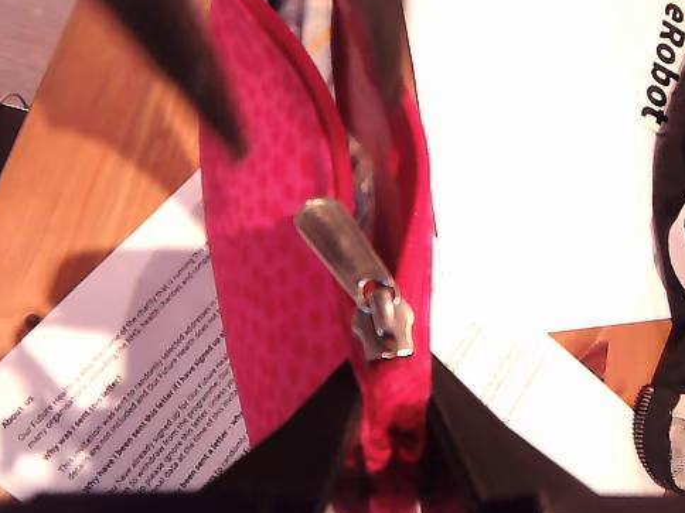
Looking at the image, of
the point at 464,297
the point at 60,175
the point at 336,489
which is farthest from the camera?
the point at 464,297

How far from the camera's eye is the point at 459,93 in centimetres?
36.4

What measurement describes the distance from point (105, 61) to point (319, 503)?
290 mm

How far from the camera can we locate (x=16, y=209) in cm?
29.2

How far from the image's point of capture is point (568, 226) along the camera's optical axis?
36.4 cm

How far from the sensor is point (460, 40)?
37.2 centimetres

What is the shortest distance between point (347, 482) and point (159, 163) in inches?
9.75

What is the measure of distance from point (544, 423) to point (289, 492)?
0.939 feet

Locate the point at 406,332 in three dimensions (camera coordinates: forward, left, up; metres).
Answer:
(0.101, -0.010, -0.012)

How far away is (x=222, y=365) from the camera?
299 millimetres

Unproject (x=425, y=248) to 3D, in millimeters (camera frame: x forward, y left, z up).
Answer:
(111, -14, 1)

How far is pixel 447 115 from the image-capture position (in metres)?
0.36

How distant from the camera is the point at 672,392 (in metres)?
0.35

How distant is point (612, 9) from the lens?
407 millimetres

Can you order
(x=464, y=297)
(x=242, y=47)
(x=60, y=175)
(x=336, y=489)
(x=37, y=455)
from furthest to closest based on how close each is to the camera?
(x=464, y=297) → (x=60, y=175) → (x=37, y=455) → (x=242, y=47) → (x=336, y=489)

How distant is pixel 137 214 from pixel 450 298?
0.16 metres

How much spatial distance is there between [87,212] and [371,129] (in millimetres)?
215

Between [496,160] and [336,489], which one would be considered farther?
[496,160]

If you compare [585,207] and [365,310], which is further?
[585,207]

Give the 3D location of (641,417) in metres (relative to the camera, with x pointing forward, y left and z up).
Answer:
(0.343, -0.162, -0.087)

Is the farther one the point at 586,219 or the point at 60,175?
the point at 586,219

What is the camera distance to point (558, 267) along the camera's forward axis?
14.05 inches

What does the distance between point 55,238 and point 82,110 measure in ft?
0.20
